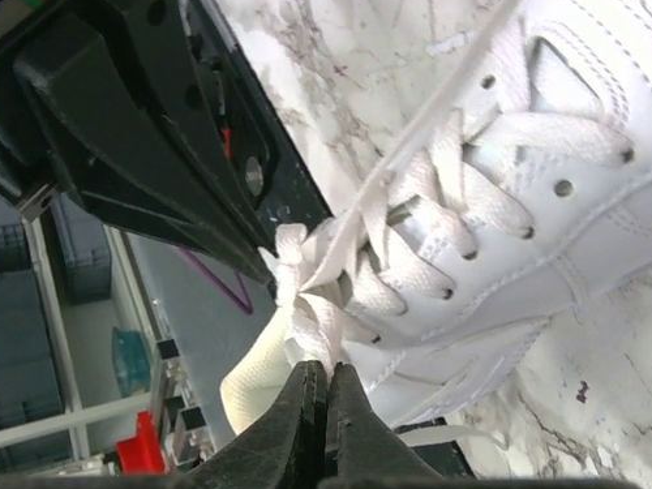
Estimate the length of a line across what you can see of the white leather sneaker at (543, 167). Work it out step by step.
Physical size ≈ 7.6 cm
Edges: (470, 47), (615, 284)
Size in pixels = √((615 - 470)² + (284 - 47)²) = 278 px
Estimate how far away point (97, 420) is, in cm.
196.9
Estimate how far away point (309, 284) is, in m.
0.162
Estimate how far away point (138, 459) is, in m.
1.014
